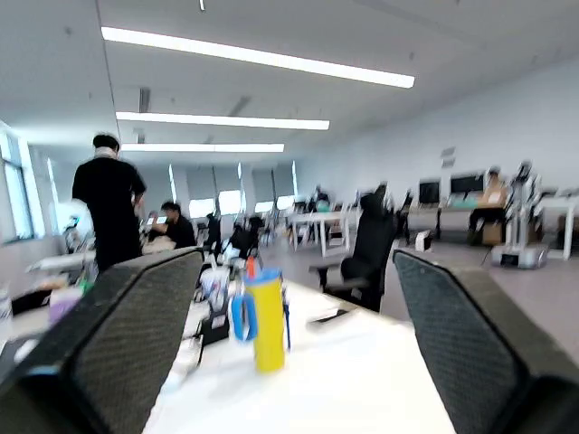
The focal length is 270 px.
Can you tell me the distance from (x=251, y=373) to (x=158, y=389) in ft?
1.711

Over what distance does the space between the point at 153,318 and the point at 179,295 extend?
1.3cm

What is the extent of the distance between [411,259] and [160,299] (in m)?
0.071

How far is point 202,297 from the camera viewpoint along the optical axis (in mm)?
891

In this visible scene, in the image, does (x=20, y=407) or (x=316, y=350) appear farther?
(x=316, y=350)

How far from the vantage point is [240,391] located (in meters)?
0.494

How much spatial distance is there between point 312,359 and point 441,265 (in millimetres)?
545

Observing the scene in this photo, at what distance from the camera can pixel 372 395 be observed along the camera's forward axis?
0.450m

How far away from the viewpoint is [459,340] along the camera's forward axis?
0.062 metres

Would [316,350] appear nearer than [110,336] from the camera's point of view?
No

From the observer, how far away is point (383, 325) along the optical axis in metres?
0.662

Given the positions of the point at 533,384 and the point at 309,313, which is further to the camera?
the point at 309,313

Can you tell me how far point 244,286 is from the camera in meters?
0.541

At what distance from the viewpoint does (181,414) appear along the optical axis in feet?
1.494

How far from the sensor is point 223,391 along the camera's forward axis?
49.6 centimetres

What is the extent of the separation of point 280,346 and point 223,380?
4.88 inches

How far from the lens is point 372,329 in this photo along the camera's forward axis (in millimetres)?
644

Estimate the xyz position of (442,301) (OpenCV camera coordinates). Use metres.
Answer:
(0.036, 0.016, 0.067)

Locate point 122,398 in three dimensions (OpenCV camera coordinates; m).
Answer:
(-0.036, 0.034, 0.057)

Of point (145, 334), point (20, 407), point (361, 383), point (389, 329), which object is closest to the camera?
point (20, 407)

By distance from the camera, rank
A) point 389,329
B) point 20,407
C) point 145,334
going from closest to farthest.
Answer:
point 20,407 < point 145,334 < point 389,329

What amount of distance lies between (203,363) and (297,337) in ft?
0.697

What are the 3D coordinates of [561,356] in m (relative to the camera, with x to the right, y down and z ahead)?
(0.044, 0.020, 0.045)
